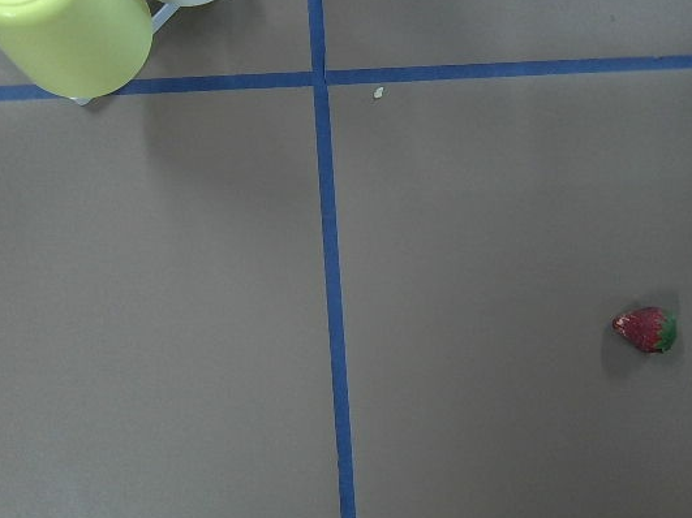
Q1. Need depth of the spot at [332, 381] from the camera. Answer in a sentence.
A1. I'd estimate 40.6 cm.

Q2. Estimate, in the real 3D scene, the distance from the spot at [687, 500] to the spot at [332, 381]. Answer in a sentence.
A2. The distance is about 26.0 cm.

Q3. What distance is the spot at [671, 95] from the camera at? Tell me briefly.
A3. Close to 41.9 cm.

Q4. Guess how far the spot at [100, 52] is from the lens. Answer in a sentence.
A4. The camera is 28.7 cm from the spot at [100, 52].

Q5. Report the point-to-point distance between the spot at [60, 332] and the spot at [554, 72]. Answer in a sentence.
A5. I'd say 37.4 cm.

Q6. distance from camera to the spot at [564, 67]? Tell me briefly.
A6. Close to 41.5 cm.

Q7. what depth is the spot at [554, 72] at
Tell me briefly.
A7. Roughly 41.5 cm.

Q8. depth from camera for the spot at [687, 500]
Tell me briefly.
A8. Approximately 41.7 cm.

